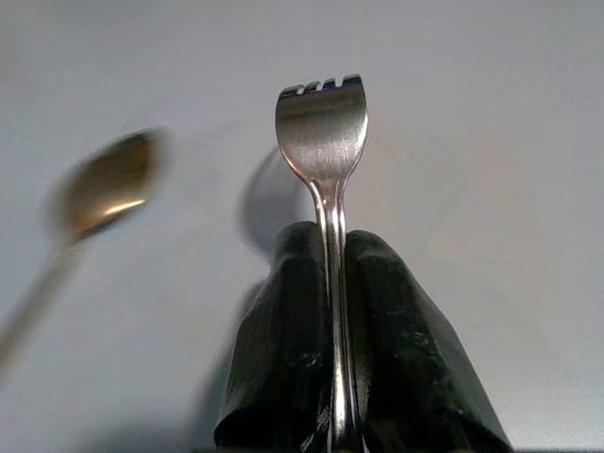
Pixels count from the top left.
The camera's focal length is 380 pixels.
What's farther from the viewpoint: pixel <153, 202> or pixel <277, 136>? Reply in plain English. Given pixel <153, 202> and pixel <277, 136>, the farther one from the lens is pixel <153, 202>.
What's the distance between pixel <522, 286> and pixel <216, 271>? Reply in plain English. Taking depth into account, pixel <522, 286> and pixel <216, 271> are 3.8in apart.
Does pixel <349, 276> lie farther from the camera than pixel <205, 340>? Return a boolean. False
